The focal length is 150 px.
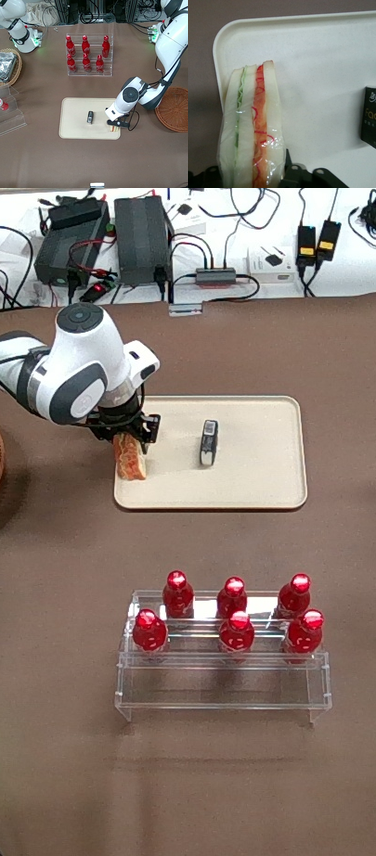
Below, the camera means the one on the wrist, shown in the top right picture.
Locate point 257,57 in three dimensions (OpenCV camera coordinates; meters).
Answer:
(-0.029, -0.042, 0.178)

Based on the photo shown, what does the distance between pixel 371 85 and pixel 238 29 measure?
0.18 metres

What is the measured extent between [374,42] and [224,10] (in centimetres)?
18.8

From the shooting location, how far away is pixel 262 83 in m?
0.13

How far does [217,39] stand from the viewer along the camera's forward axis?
0.16 meters

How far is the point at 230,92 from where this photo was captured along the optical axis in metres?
0.14

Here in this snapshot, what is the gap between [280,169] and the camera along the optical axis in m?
0.10

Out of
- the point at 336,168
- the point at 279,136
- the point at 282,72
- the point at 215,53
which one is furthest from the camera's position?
the point at 336,168

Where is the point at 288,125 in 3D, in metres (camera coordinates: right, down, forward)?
(0.009, 0.040, 0.191)

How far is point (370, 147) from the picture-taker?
21.2cm

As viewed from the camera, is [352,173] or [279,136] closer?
[279,136]

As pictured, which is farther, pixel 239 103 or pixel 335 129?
pixel 335 129

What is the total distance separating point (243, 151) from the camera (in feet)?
0.33

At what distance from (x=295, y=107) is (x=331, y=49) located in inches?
3.35

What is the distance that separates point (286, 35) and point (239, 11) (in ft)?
0.20

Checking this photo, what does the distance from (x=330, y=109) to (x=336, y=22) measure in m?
0.11

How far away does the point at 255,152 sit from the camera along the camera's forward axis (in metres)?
0.10

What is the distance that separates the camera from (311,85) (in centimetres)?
19.0

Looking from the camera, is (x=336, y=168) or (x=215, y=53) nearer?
(x=215, y=53)

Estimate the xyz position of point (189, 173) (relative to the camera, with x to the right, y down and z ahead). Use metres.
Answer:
(-0.061, 0.052, 0.098)

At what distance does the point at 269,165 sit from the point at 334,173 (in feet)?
0.49

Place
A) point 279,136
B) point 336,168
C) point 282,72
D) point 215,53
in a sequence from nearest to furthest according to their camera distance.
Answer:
point 279,136
point 215,53
point 282,72
point 336,168

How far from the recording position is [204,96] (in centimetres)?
17.5
